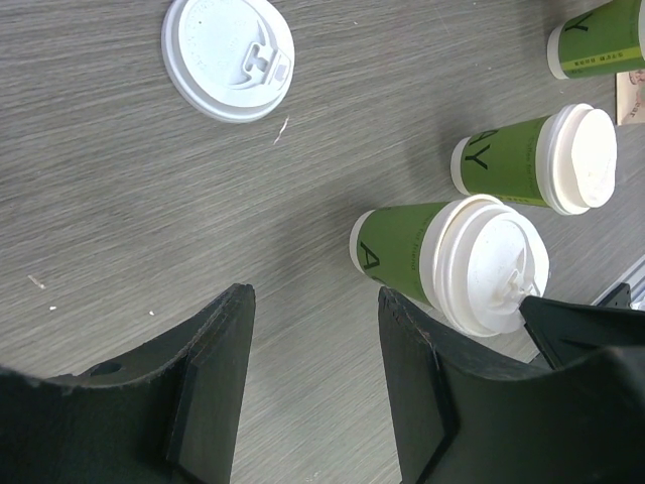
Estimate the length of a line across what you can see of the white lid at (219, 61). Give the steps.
Actual size ≈ 8.4 cm
Endpoints: (164, 61), (293, 61)
Size in the image = 293 - 164 = 129 px
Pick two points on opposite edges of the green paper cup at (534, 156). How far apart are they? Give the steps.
Actual size ≈ 7.4 cm
Endpoints: (524, 122), (549, 205)
Size in the image = √((549 - 524)² + (205 - 122)²) = 87 px
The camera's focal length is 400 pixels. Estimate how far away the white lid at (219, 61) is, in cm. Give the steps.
Depth = focal length · actual size / size in the image = 400 · 8.4 / 129 = 26.0 cm
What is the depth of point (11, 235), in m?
0.22
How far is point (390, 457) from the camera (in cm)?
40.0
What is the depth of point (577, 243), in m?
0.55
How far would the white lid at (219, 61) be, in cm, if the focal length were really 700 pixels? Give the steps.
Depth = focal length · actual size / size in the image = 700 · 8.4 / 129 = 45.6 cm
